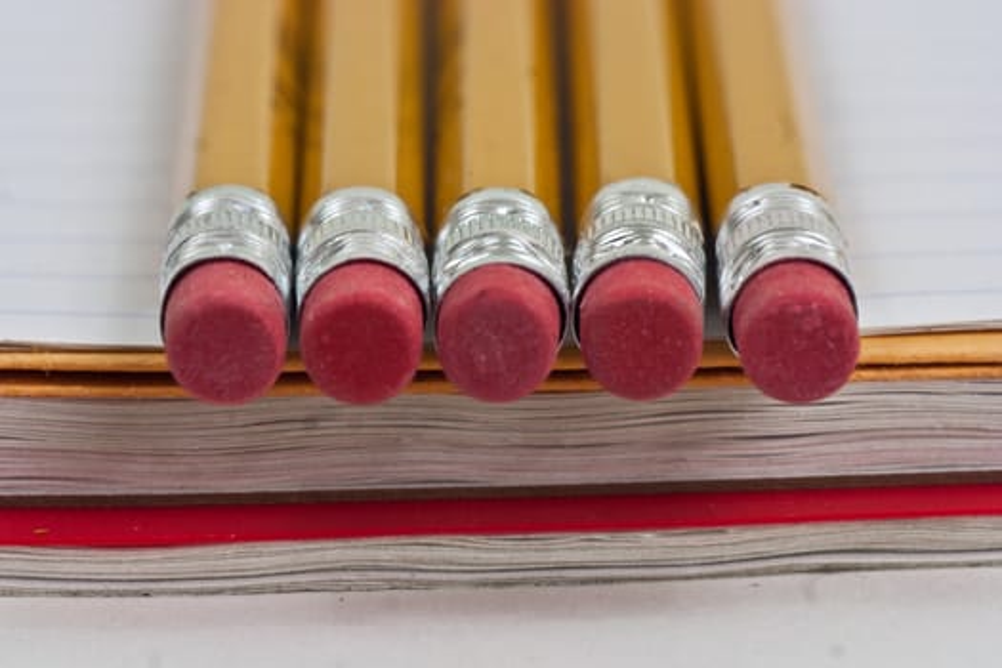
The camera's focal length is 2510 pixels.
How far back from the lens is the row of pencil eraser located at 504,294?
13.8 cm.

How far back from the lens is point 342,107?
15.1 cm.

How far back from the lens is the pink eraser located at 226,331?
13.8 cm.

